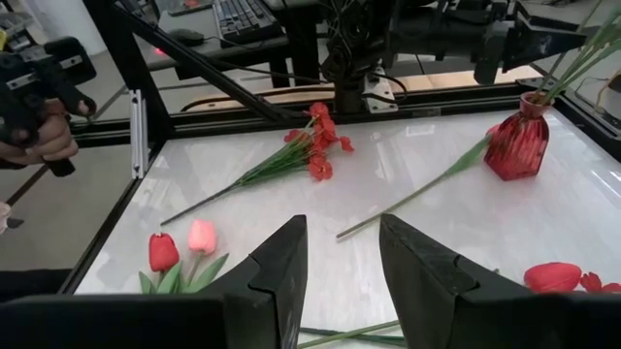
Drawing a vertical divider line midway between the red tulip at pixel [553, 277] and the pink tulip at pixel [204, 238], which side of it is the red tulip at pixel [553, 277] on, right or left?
Right

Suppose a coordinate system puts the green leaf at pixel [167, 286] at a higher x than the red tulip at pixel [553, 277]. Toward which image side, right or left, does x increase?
Left

